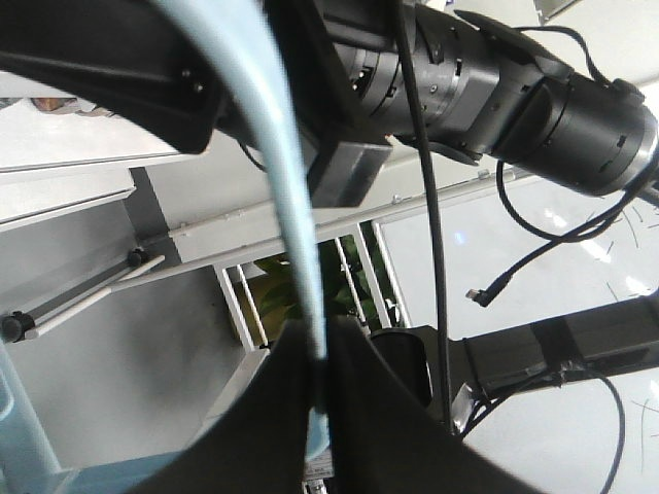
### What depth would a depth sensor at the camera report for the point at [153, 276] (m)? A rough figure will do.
1.43 m

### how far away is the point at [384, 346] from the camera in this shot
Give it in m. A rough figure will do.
0.46 m

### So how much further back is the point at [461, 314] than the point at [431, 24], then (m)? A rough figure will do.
1.03 m

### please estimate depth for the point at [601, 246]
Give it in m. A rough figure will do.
1.14 m

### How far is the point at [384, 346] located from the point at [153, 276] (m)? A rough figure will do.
1.10 m

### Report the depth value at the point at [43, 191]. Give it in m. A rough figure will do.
1.15 m

